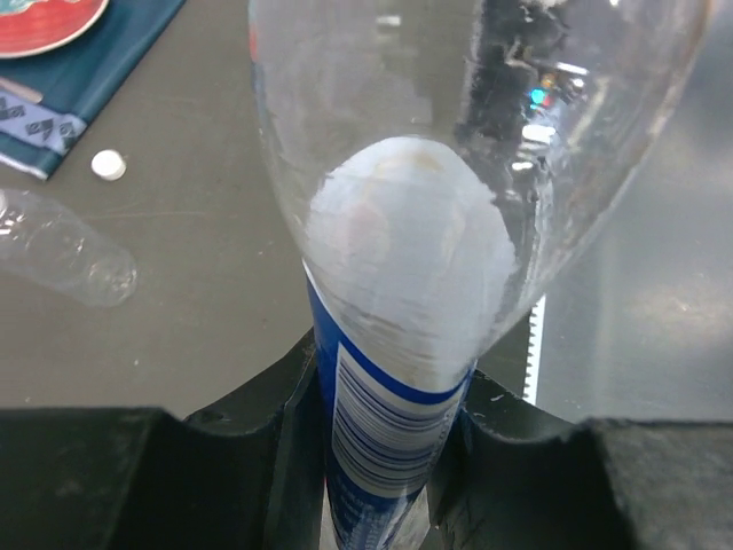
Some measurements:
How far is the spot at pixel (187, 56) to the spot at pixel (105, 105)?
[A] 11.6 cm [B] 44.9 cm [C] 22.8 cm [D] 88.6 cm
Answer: [A] 11.6 cm
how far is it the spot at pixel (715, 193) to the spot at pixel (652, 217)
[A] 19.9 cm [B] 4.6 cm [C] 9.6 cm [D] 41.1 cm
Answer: [C] 9.6 cm
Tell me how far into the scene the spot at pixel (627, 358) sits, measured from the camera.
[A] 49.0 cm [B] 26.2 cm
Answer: [A] 49.0 cm
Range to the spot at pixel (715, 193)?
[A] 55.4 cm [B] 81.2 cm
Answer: [A] 55.4 cm
